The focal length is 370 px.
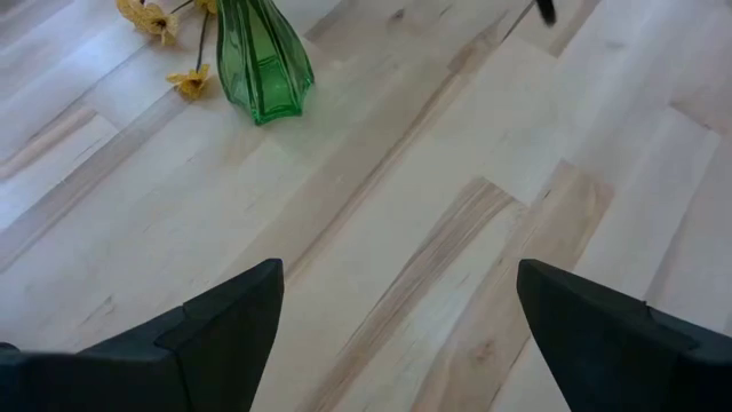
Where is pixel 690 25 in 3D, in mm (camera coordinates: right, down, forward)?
(271, -155, 310)

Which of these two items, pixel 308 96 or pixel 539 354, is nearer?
pixel 539 354

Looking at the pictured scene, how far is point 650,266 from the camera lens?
236 mm

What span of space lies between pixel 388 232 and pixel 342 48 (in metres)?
0.16

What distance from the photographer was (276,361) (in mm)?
213

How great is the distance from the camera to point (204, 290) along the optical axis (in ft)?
0.74

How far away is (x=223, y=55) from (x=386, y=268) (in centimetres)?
17.1

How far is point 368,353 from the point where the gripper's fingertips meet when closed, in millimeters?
125

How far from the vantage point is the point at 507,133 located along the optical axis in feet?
0.89

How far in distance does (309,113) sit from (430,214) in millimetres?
115

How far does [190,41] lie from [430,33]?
19.4 cm

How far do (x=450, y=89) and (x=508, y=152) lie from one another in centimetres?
6.6

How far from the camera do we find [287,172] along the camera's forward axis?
256 mm

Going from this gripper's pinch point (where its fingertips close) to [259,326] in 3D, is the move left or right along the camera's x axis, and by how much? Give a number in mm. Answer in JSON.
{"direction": "left", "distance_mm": 36}

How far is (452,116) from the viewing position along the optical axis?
0.27 m

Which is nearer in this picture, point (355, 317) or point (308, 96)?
point (355, 317)

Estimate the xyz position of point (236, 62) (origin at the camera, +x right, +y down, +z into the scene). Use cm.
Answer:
(-8.4, -9.3, 23.3)

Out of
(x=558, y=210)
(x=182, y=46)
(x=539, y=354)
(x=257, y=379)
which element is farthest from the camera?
(x=182, y=46)

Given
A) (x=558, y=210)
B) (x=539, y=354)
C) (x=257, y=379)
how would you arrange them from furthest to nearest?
(x=558, y=210), (x=539, y=354), (x=257, y=379)

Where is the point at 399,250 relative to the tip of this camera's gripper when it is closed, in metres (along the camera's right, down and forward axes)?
(0.010, 0.007, 0.128)

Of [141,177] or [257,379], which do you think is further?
[141,177]

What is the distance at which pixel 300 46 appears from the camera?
24.9cm

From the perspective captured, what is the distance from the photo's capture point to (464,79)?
0.29 metres

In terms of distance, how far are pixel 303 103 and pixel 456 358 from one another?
200mm

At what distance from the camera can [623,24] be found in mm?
309

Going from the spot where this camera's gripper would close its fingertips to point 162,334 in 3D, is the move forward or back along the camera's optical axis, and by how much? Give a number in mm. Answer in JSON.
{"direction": "back", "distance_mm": 47}

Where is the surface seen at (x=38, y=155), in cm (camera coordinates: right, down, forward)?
(-23.2, -3.8, 25.7)
